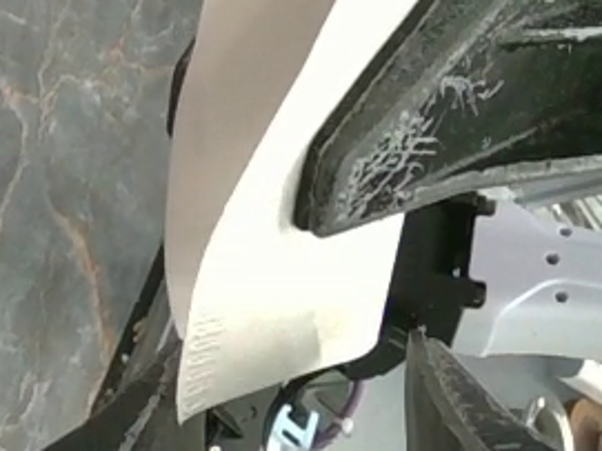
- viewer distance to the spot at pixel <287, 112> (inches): 4.5
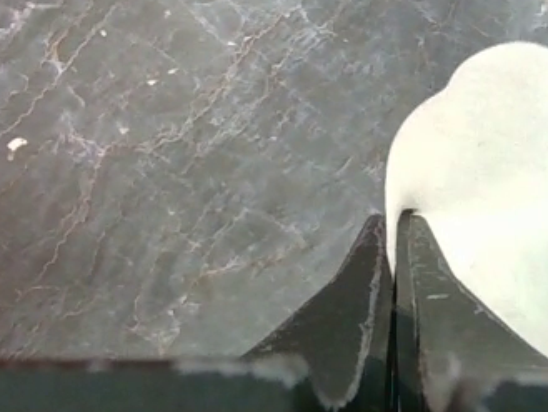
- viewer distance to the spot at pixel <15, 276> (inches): 13.3
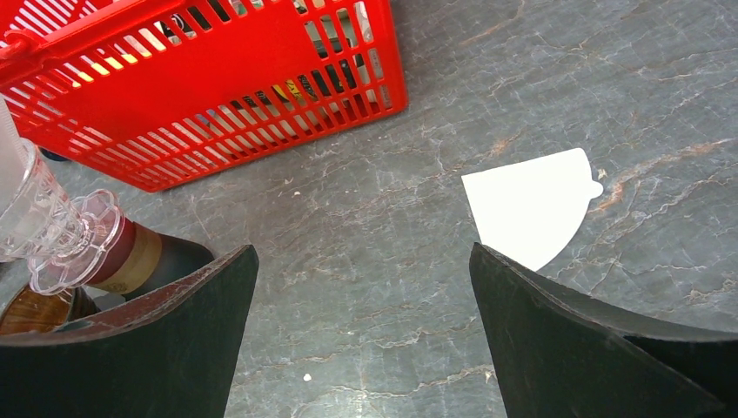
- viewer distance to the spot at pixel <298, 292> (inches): 15.1
